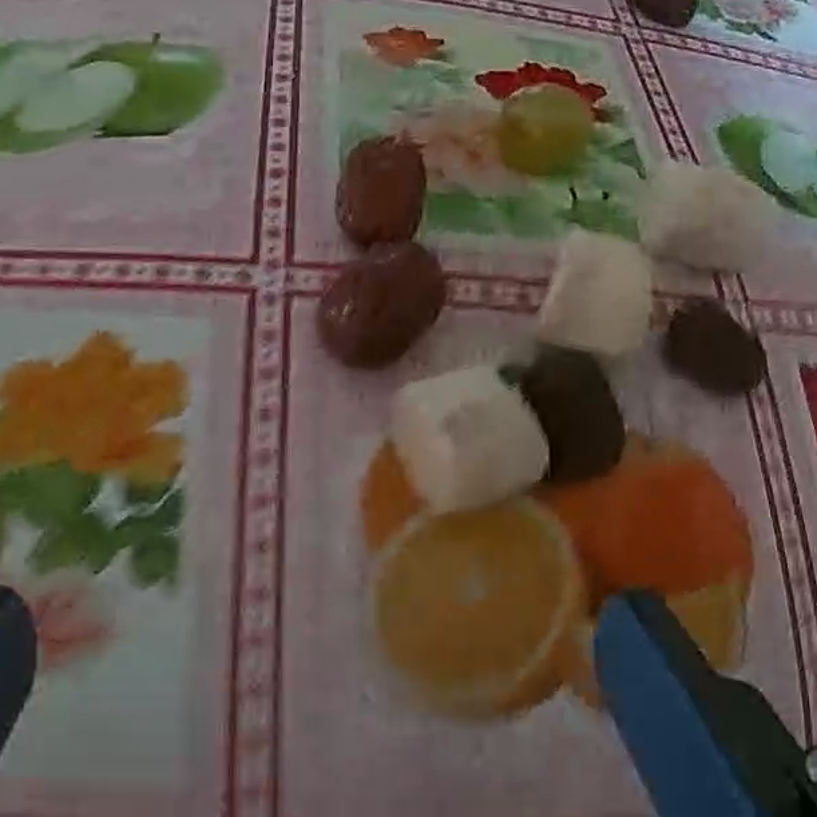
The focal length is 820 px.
I'm about to grab the pale fruit chunk at x=468, y=443. How wide is it? Measure in cm. Leave out the unit.
2.6
distance from camera to the pale fruit chunk at x=468, y=443? Measure in cm. Leave out the unit.
14.6
How far is the green fruit at x=550, y=123 from me, looking through this camera? Measure in cm. Leave out the unit.
19.9
